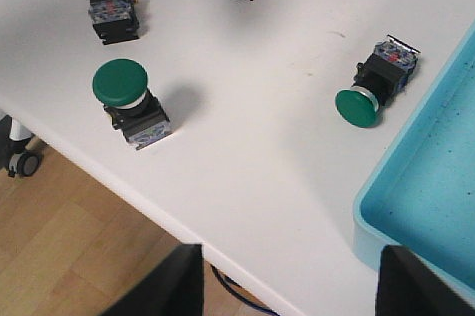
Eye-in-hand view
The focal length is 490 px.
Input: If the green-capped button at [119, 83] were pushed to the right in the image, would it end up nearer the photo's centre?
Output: yes
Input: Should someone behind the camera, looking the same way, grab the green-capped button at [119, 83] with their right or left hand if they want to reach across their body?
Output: right
